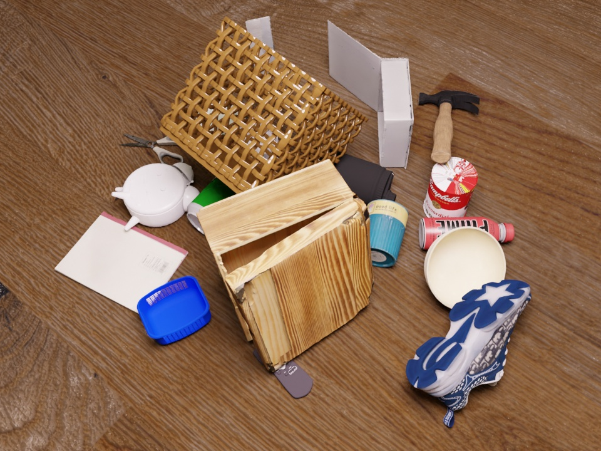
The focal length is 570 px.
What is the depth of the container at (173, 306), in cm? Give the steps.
Edges: (144, 327), (205, 295)
Physical size across the line of sight ≈ 12.4 cm
Size in the image = sqrt((205 - 144)^2 + (327 - 295)^2) = 69 px
Distance from the camera = focal length * physical size / size in the image = 570 * 12.4 / 69 = 102.4 cm
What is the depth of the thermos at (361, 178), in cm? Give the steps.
Edges: (334, 164), (392, 183)
Physical size across the line of sight ≈ 12.2 cm
Size in the image = sqrt((392 - 334)^2 + (183 - 164)^2) = 61 px
Distance from the camera = focal length * physical size / size in the image = 570 * 12.2 / 61 = 114.0 cm
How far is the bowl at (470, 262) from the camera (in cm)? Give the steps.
Edges: (426, 283), (499, 243)
Physical size across the line of sight ≈ 15.2 cm
Size in the image = sqrt((499 - 426)^2 + (283 - 243)^2) = 83 px
Distance from the camera = focal length * physical size / size in the image = 570 * 15.2 / 83 = 104.4 cm
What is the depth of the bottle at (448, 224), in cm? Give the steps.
Edges: (418, 233), (514, 232)
Physical size across the line of sight ≈ 18.5 cm
Size in the image = sqrt((514 - 418)^2 + (233 - 232)^2) = 96 px
Distance from the camera = focal length * physical size / size in the image = 570 * 18.5 / 96 = 109.8 cm
